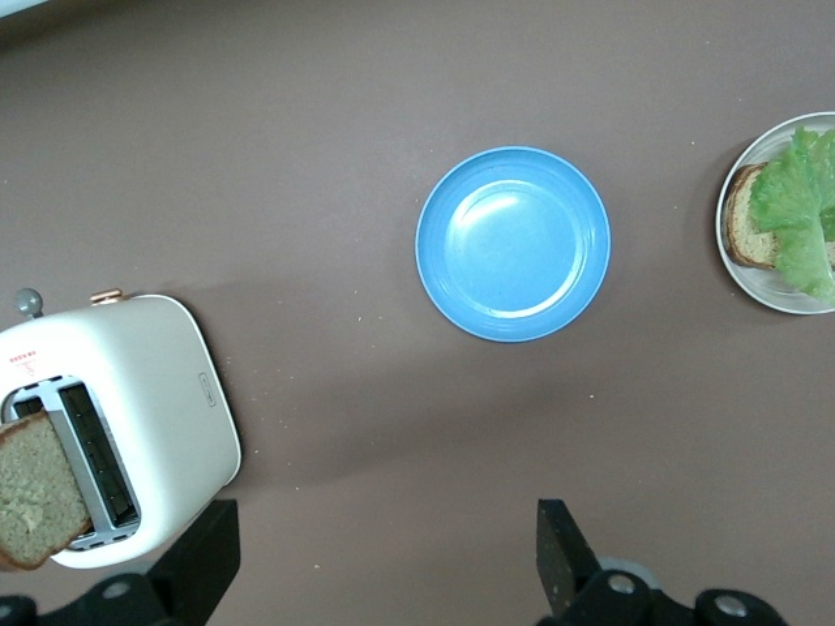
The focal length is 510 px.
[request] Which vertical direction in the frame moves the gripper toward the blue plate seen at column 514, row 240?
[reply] up
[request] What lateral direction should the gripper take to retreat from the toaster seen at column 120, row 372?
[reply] right
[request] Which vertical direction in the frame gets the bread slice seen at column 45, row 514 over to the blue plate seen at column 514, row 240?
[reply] up
